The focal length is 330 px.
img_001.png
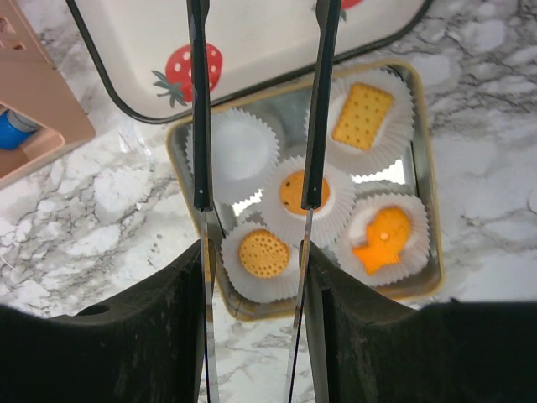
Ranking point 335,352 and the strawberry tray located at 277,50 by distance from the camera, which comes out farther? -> strawberry tray located at 277,50
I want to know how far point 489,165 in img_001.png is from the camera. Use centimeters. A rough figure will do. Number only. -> 27
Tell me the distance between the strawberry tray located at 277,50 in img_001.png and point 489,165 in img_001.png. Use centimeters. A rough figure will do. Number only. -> 20
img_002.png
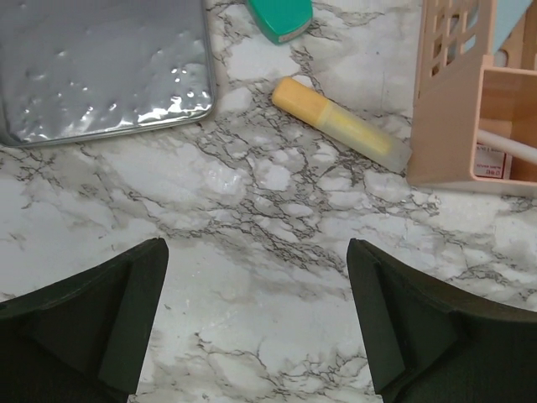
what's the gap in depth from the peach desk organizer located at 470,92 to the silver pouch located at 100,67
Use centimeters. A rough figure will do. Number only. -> 8
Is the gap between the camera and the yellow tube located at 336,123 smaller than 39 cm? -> yes
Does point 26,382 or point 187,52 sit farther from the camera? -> point 187,52
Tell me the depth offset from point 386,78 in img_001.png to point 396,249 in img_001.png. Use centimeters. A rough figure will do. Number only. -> 4
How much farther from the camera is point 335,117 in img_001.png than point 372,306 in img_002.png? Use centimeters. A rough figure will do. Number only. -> 16
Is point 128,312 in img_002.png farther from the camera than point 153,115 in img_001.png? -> no
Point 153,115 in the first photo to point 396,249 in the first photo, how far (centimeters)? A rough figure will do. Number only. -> 24
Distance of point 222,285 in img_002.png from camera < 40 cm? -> yes
